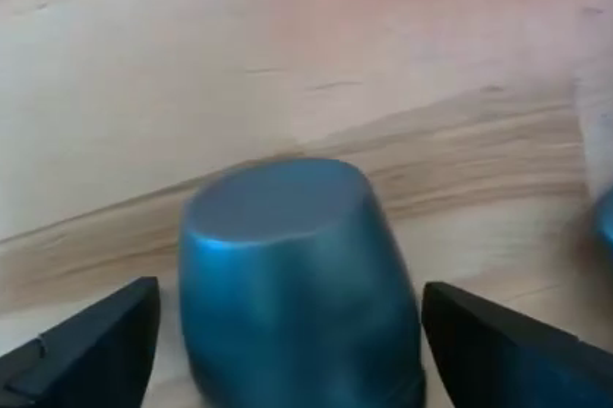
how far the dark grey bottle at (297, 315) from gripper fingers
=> 2.2 cm
